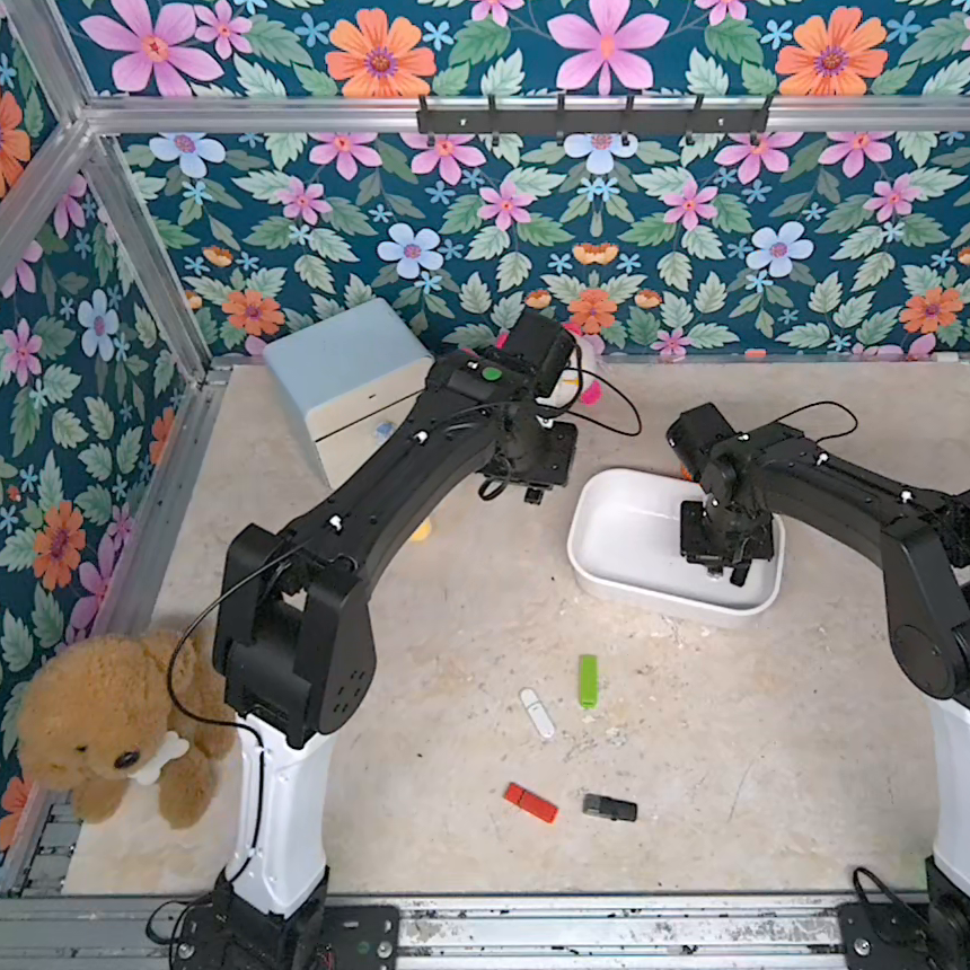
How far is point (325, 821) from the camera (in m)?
0.832
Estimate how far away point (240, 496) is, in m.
1.095
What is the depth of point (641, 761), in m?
0.868
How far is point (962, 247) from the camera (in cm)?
112.4
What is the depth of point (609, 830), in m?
0.823
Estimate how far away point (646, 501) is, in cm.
104.1
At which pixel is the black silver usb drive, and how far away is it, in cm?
(600, 805), 83.1 cm
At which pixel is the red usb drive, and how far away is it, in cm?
(538, 807), 83.1 cm
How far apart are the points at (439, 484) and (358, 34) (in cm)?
56.4
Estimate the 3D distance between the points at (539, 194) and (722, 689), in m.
0.643
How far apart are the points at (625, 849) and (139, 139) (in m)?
0.967
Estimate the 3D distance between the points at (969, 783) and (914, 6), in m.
0.762
